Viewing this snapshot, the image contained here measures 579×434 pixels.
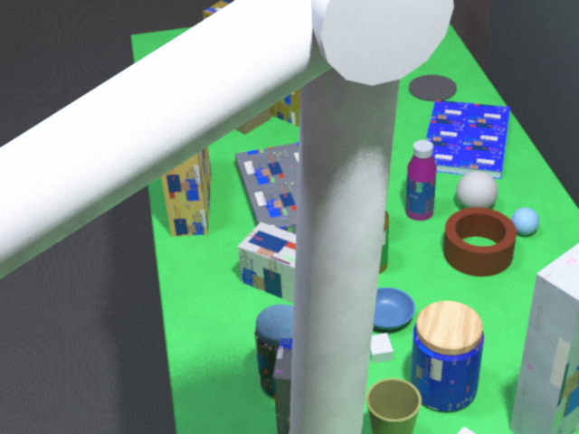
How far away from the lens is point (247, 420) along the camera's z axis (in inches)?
46.71

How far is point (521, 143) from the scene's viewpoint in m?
1.629

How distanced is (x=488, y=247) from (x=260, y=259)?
33.9cm

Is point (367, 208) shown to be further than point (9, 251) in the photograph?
Yes

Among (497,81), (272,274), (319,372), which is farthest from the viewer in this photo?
(497,81)

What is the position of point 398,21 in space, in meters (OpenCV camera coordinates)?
(0.071, -0.127, 0.592)

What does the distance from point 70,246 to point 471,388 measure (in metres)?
1.699

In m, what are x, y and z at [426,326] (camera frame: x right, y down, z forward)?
(0.170, 0.136, 1.133)

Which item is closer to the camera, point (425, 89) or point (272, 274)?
point (272, 274)

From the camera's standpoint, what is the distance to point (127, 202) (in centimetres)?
276.4

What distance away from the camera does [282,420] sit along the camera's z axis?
3.486ft

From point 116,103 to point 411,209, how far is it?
0.940m

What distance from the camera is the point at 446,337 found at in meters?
1.117

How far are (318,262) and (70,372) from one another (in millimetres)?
1653

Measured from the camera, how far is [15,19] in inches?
146.88

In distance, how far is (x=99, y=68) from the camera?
133.63 inches

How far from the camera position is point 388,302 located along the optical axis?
1.332m
